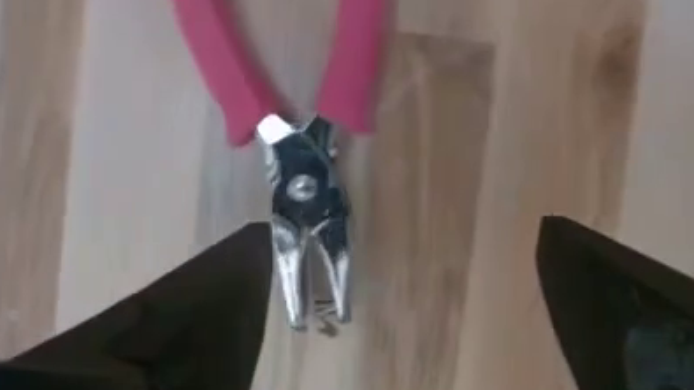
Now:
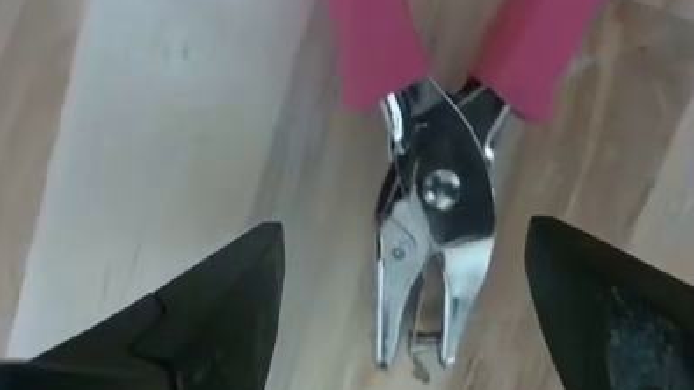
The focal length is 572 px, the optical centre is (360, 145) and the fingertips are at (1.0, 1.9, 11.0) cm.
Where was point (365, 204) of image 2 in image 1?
[268, 212]
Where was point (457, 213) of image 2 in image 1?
[318, 204]
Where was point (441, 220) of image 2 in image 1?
[305, 205]
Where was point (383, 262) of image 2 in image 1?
[279, 251]
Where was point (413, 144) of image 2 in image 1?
[275, 159]
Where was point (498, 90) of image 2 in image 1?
[325, 116]
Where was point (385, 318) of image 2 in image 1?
[290, 292]
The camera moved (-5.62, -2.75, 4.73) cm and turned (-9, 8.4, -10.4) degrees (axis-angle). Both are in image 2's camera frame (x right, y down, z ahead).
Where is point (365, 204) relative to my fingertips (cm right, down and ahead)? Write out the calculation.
Match in image 1: (268, 212)
Lens distortion: small
With the camera's turn undone = (268, 212) rotated by (9, -8.4, 10.4) degrees = (177, 97)
Disparity in x = 177 - 365 = -188 px
Pixels from centre = 177 - 360 = -183 px
Depth = (focal length · move right - pixels from centre · move ahead) / disparity = (572 · (-5.62) - (-183) · 4.73) / (-188) = (-3214.64 - (-865.59)) / (-188) = -2349.05 / (-188) = 12.5 cm
Right of the camera = (x - centre x) · depth / focal length = (365 - 360) · 12.5 / 572 = 0.1 cm
Down from the camera = (y - centre y) · depth / focal length = (204 - 145) · 12.5 / 572 = 1.3 cm
Offset = (right, down, depth) - fingertips = (0.1, 1.3, 12.5) - (1.0, 1.9, 11.0) = (-0.9, -0.6, 1.5) cm
Would closing now pinch that exact spot? no
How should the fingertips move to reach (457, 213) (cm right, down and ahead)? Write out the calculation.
Match in image 1: (318, 204)
Lens distortion: small
With the camera's turn undone = (318, 204) rotated by (9, -8.4, 10.4) degrees = (231, 98)
Disparity in x = 231 - 457 = -226 px
Pixels from centre = 231 - 360 = -129 px
Depth = (focal length · move right - pixels from centre · move ahead) / disparity = (572 · (-5.62) - (-129) · 4.73) / (-226) = (-3214.64 - (-610.17)) / (-226) = -2604.47 / (-226) = 11.5 cm
Right of the camera = (x - centre x) · depth / focal length = (457 - 360) · 11.5 / 572 = 2.0 cm
Down from the camera = (y - centre y) · depth / focal length = (213 - 145) · 11.5 / 572 = 1.4 cm
Offset = (right, down, depth) - fingertips = (2.0, 1.4, 11.5) - (1.0, 1.9, 11.0) = (1.0, -0.5, 0.5) cm
Would closing now pinch that exact spot? maybe
